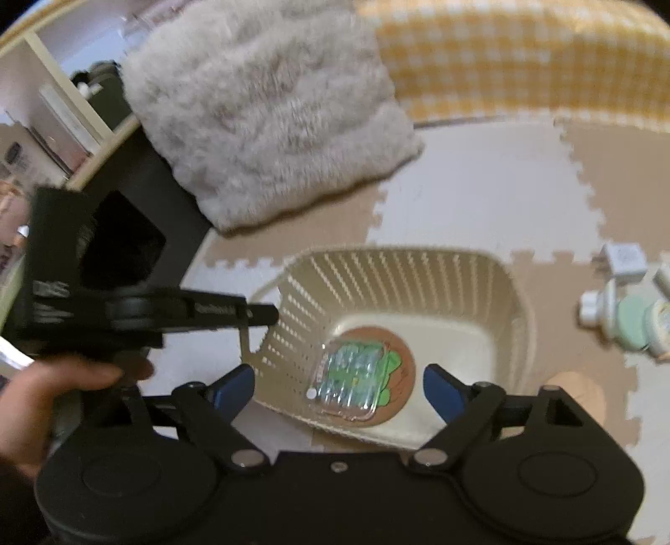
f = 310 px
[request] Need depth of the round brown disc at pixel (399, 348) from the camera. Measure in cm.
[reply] 27.7
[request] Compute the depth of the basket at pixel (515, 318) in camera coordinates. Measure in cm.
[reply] 17.5
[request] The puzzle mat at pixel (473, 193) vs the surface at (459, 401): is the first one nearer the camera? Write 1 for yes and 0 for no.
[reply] 0
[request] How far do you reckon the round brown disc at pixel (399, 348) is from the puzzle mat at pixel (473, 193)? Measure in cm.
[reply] 22.2
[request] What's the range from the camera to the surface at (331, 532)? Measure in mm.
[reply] 38
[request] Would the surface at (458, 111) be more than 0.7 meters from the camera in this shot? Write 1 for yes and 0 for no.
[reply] 0
